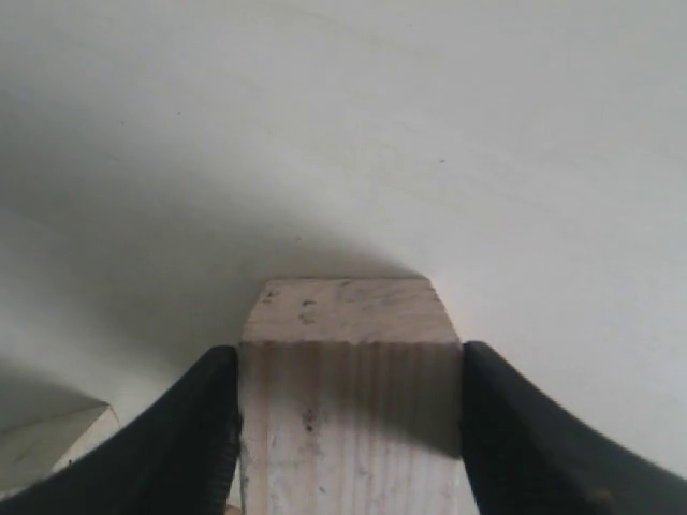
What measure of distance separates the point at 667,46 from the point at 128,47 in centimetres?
14.7

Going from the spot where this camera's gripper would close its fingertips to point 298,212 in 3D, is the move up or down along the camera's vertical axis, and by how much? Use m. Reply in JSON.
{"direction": "up", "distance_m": 0.041}

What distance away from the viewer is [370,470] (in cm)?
11.3

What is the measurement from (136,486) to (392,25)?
0.411 feet

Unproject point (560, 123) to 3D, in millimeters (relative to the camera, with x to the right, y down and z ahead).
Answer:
(61, -32, 149)

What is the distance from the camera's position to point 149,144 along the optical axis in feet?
0.51

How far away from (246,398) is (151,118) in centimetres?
9.4

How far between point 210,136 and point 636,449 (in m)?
0.16

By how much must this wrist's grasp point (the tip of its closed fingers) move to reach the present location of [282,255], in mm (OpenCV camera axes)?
(-19, -28, 40)

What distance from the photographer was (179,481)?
0.07 metres

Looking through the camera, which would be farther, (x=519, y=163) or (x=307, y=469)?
(x=519, y=163)

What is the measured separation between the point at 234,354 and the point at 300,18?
93 mm

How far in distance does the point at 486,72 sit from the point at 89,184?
119 mm

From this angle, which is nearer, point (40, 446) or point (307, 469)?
point (307, 469)

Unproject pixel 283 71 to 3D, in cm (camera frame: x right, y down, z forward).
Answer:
(-1.6, -4.7, 14.9)

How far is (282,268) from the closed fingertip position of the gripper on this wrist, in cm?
5.1

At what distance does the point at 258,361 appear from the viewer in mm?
108

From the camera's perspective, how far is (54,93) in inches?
6.01

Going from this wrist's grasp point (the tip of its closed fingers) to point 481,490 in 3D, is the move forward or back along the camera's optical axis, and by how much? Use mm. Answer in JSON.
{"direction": "back", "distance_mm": 39}

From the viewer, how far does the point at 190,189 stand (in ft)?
0.51

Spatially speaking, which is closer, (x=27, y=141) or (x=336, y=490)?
(x=336, y=490)

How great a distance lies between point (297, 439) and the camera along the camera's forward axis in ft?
0.36

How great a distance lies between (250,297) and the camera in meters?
0.16

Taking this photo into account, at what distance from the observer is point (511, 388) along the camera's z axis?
0.09m

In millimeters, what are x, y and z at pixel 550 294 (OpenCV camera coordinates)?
(62, 17, 159)
